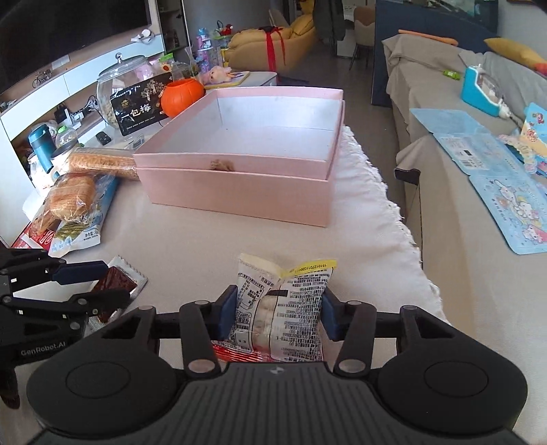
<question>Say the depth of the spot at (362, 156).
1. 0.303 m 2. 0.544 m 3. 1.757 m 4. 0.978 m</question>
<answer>1</answer>
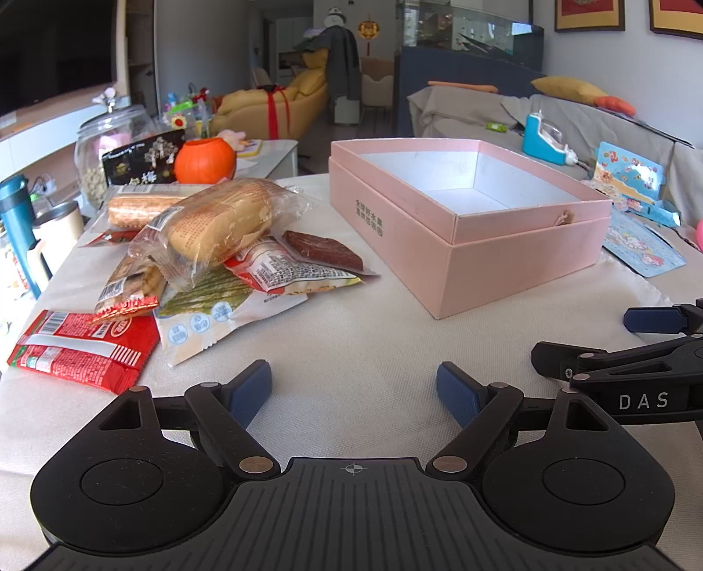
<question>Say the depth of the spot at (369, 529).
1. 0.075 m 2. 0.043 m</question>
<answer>2</answer>
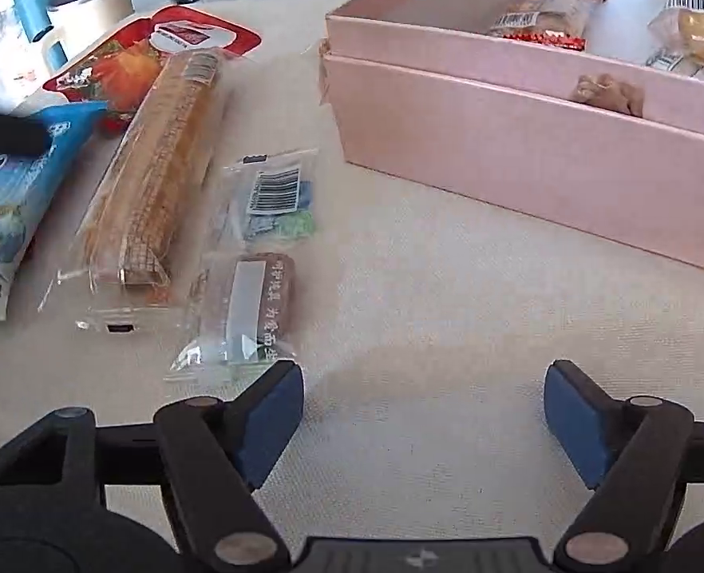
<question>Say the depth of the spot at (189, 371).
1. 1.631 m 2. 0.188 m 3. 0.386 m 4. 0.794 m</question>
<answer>2</answer>
